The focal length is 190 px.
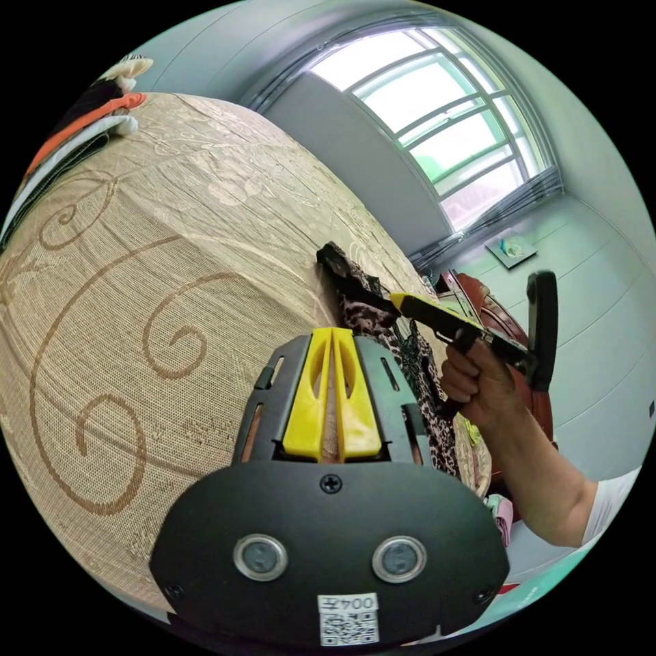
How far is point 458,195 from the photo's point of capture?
1.893 m

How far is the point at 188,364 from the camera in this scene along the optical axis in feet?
0.461

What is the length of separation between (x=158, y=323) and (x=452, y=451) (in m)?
0.787

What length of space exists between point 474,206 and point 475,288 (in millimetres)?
1432

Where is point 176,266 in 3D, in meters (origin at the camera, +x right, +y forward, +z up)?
(-0.170, 0.162, 0.074)

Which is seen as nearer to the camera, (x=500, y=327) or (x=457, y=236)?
(x=500, y=327)

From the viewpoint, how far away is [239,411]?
158mm

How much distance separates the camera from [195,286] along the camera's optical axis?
173mm

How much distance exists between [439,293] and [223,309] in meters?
2.409

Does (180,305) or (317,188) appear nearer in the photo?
(180,305)

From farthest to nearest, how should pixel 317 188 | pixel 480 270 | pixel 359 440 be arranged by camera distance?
pixel 480 270 → pixel 317 188 → pixel 359 440

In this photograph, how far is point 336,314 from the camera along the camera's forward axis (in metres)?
0.341

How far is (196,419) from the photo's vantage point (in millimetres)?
126

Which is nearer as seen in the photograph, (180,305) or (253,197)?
(180,305)

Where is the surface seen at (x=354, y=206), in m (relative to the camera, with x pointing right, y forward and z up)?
(0.142, 1.054, 0.798)

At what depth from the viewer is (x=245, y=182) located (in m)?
0.319

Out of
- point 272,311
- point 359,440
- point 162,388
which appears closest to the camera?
point 359,440

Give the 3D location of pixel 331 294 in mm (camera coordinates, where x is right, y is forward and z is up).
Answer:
(-1, 361, 76)

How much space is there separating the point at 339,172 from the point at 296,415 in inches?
88.35

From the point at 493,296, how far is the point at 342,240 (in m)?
2.116

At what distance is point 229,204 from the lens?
259 mm

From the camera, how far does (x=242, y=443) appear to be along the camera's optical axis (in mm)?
61

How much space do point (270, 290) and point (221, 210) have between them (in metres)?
0.166
